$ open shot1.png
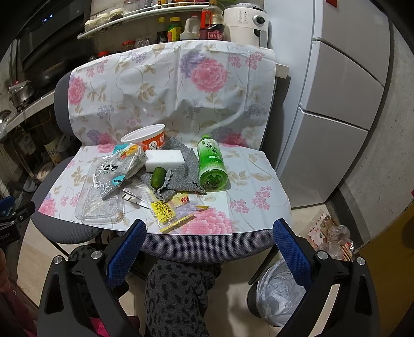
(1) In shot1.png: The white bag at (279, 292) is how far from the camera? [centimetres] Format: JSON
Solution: {"estimate_cm": 41.0}
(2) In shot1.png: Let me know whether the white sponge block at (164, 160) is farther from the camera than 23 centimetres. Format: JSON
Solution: {"estimate": true}
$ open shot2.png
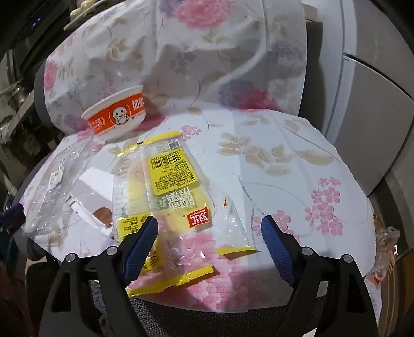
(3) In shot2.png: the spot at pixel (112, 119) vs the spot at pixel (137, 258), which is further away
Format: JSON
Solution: {"estimate": "spot at pixel (112, 119)"}
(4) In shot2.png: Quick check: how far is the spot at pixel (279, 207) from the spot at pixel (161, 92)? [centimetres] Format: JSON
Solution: {"estimate_cm": 32.4}
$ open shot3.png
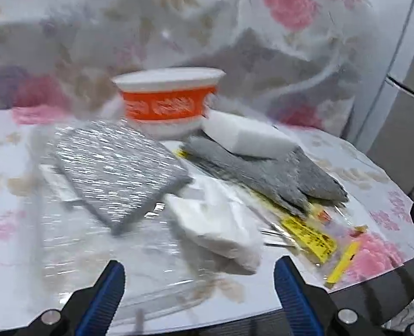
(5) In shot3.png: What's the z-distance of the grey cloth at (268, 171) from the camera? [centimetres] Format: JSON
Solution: {"estimate_cm": 27.6}
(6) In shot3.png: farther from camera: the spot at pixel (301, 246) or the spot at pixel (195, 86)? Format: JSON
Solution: {"estimate": "spot at pixel (195, 86)"}
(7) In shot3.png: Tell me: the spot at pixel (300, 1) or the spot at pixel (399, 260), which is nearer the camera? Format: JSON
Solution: {"estimate": "spot at pixel (399, 260)"}
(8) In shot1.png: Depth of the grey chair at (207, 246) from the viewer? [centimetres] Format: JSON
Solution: {"estimate_cm": 28.6}
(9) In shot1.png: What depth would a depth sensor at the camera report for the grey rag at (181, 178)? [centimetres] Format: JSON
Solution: {"estimate_cm": 36.4}
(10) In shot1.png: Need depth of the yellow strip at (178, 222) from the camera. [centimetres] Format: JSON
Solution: {"estimate_cm": 30.4}
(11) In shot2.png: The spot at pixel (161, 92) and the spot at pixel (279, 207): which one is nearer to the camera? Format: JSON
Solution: {"estimate": "spot at pixel (279, 207)"}
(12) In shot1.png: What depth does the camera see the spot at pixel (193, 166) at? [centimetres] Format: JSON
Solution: {"estimate_cm": 42.5}
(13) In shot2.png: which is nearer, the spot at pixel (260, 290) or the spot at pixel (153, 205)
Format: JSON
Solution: {"estimate": "spot at pixel (260, 290)"}
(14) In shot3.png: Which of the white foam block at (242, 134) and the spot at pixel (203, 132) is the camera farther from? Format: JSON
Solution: {"estimate": "spot at pixel (203, 132)"}
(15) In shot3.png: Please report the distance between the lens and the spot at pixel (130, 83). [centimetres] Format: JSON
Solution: {"estimate_cm": 28.4}
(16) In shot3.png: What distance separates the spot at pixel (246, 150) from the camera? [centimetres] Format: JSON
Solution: {"estimate_cm": 28.7}
